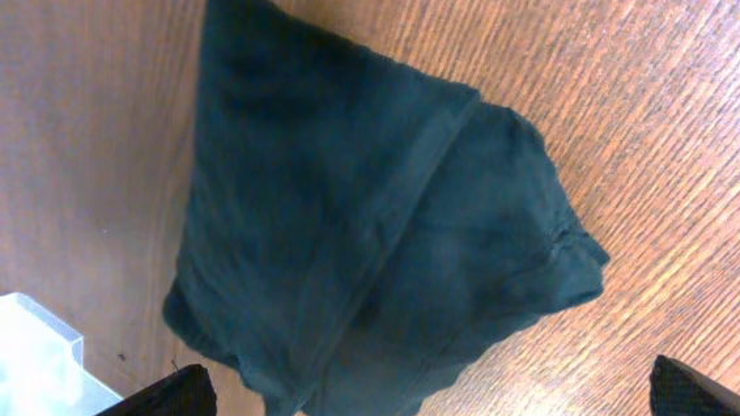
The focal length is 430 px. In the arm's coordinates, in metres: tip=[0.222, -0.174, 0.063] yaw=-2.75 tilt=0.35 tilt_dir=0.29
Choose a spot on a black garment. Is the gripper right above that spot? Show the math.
Black garment: at (387, 242)
Going straight down, the gripper lands at: (466, 286)
Error right in the image ≈ -0.025 m
Error up in the image ≈ 0.013 m
Image right, in the arm's axes = (cos(yaw), sin(yaw)) = (cos(-2.75), sin(-2.75)) = (-0.924, -0.382)
Image up, in the arm's axes = (-sin(yaw), cos(yaw)) = (0.382, -0.924)
Move = error right · image right + error up · image up = -0.025 · (-0.924, -0.382) + 0.013 · (0.382, -0.924) = (0.028, -0.002) m
Target = tip + move = (0.222, -0.174) + (0.028, -0.002) = (0.250, -0.176) m
Length of the move = √(0.028² + (-0.002)²) = 0.028 m
Lined up (within 0.02 m)? 0.028 ≥ 0.02, so no
